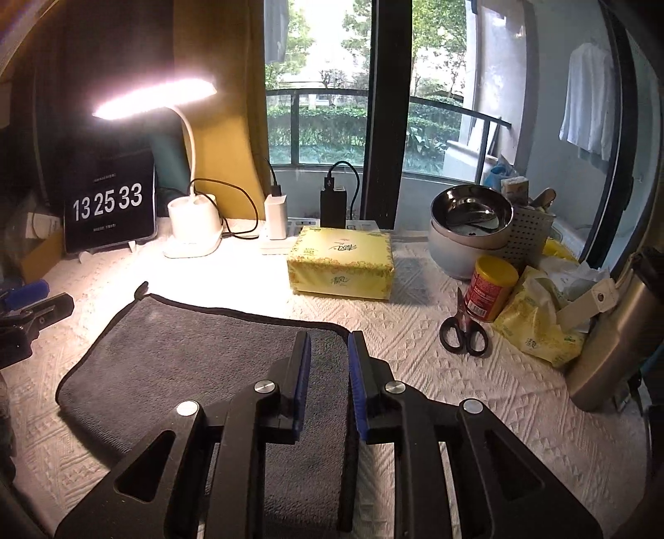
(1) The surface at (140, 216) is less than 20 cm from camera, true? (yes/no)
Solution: No
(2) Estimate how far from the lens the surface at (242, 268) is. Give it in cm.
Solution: Depth: 35.5 cm.
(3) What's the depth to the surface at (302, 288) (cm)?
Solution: 30.7 cm or so.
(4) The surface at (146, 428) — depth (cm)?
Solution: 13.6 cm from the camera.
